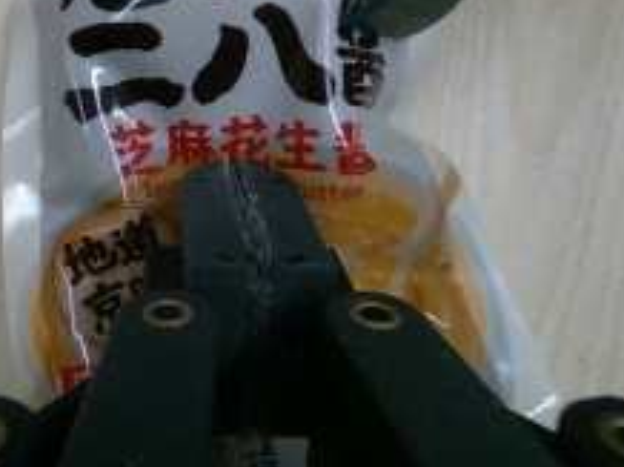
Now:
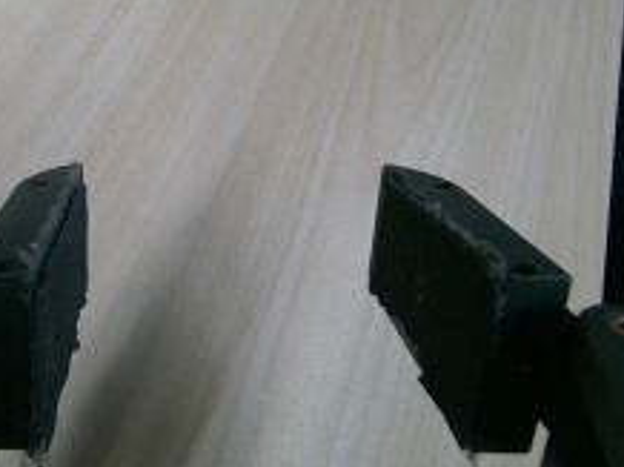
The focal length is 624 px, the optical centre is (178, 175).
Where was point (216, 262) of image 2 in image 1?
out of view
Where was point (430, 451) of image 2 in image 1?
out of view
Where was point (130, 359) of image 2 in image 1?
out of view
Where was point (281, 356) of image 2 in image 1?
out of view
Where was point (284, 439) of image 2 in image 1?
out of view
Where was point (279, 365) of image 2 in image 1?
out of view
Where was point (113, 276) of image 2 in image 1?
out of view
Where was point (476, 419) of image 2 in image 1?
on the gripper
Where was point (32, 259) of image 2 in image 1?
on the gripper
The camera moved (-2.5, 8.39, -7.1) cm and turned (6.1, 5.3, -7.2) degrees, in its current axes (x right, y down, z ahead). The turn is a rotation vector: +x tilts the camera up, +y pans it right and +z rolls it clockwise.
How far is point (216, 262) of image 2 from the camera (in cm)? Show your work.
Match in image 1: out of view, so can't triangulate
Estimated depth ≈ 14.6 cm
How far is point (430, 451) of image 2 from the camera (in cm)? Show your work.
Match in image 1: out of view, so can't triangulate
Estimated depth ≈ 13.8 cm
